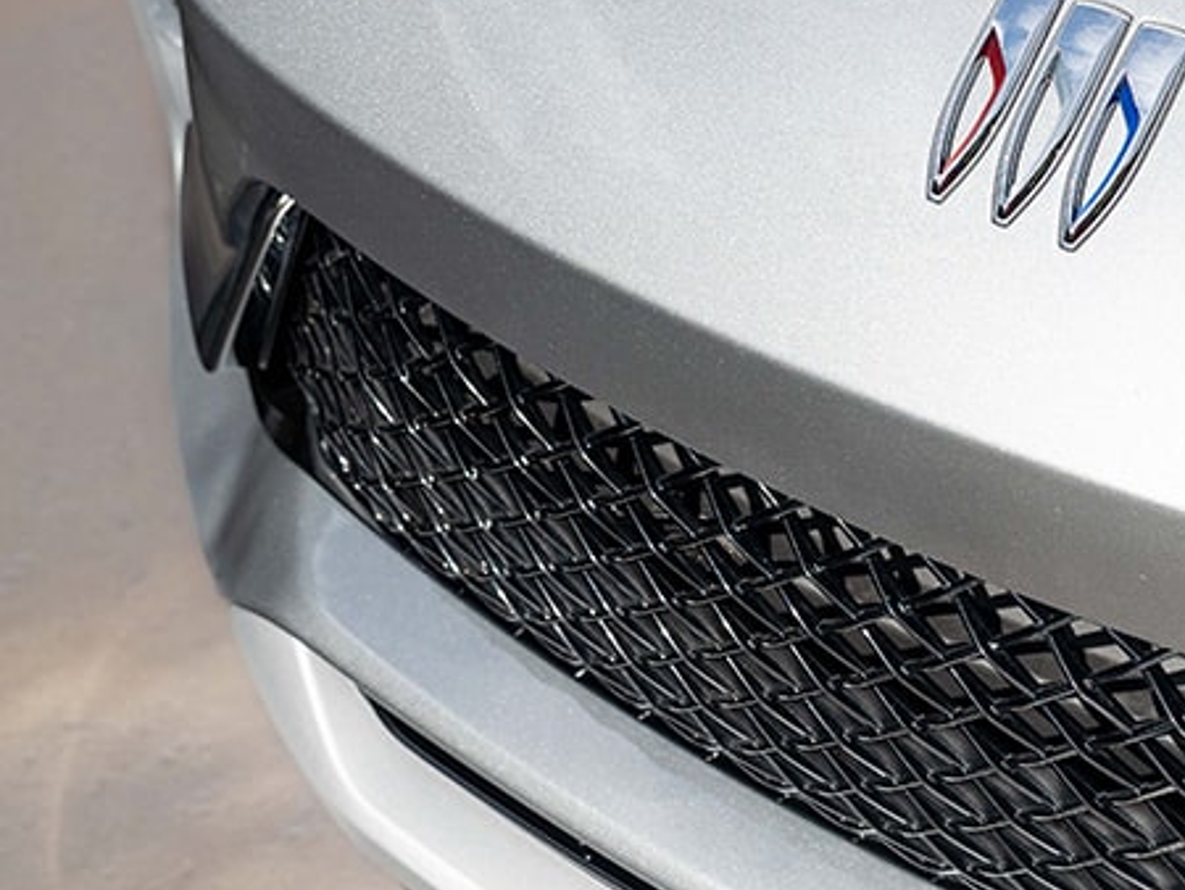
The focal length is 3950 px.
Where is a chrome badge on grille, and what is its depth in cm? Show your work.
Pixel: (1059, 104)
Edge pixels: (930, 198), (1175, 27)
Apparent span = sqrt((1175 - 930)**2 + (198 - 27)**2) = 299 px
True span ~ 12.0 cm
Distance = focal length * true span / apparent span = 3950 * 12.0 / 299 = 158.5 cm
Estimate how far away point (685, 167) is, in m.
1.63
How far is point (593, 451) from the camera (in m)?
1.77
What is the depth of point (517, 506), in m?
1.81
